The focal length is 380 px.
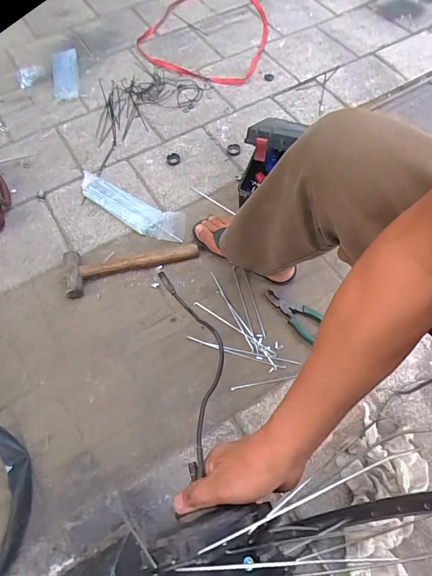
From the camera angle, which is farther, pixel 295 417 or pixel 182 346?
pixel 182 346

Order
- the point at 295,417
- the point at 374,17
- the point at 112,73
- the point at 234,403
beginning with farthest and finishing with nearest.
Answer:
the point at 374,17 → the point at 112,73 → the point at 234,403 → the point at 295,417

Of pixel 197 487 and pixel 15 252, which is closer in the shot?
pixel 197 487

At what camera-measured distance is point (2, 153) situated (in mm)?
1022

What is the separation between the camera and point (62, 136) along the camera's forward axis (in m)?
1.074

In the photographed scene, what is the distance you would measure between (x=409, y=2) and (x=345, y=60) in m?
0.364

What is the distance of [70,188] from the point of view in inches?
38.84

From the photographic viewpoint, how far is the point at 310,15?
128.3 cm

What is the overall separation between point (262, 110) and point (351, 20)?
0.533 meters

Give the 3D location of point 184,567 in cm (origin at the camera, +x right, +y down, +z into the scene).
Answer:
(-2.8, 24.9, 33.6)

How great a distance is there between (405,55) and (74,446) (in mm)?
1494

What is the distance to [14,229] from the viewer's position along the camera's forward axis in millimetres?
932

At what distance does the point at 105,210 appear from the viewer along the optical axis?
3.114 ft

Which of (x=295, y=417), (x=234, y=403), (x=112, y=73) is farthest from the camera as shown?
(x=112, y=73)

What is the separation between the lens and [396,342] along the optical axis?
0.353m

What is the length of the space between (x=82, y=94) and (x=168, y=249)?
25.14 inches

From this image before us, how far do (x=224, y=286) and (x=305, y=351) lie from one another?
0.226 metres

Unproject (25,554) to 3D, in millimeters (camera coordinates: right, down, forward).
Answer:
(-315, 440, 626)

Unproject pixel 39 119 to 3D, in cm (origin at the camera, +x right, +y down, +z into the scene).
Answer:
(-52.2, -49.8, 112.0)

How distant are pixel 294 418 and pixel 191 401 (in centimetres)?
41.4

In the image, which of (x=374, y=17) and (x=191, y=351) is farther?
(x=374, y=17)

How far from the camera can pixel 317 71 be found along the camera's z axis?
4.035 feet

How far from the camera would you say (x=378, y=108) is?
114.9 centimetres
